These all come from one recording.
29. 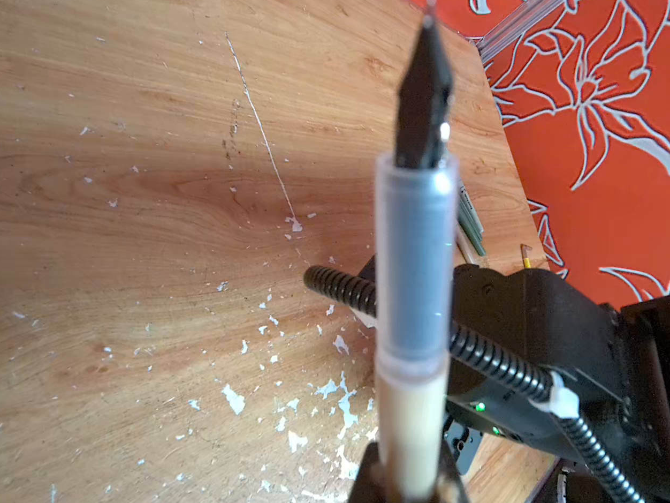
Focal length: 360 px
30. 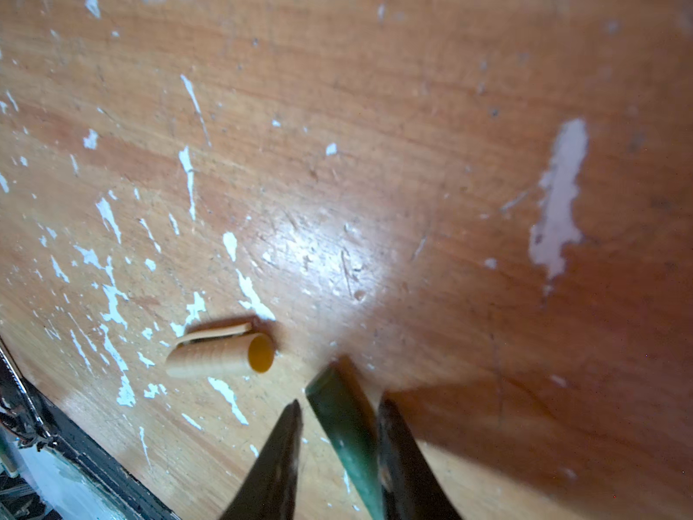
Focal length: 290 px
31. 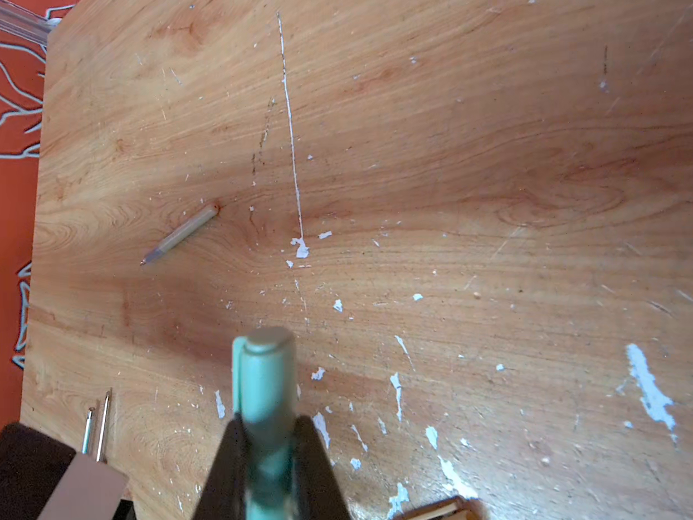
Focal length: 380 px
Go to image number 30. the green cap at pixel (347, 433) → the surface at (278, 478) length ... 29 mm
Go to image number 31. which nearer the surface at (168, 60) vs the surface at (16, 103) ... the surface at (168, 60)
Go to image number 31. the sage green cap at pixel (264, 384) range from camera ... 82 mm
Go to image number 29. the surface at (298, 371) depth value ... 295 mm
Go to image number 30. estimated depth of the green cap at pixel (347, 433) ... 90 mm
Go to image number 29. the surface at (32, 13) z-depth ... 270 mm
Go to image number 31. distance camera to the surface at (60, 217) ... 482 mm
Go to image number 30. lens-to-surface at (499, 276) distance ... 67 mm
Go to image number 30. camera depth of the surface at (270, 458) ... 71 mm
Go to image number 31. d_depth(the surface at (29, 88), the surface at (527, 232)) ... 360 mm
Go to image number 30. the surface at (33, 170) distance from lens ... 138 mm
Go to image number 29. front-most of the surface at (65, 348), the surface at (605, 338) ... the surface at (605, 338)
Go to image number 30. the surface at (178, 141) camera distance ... 92 mm
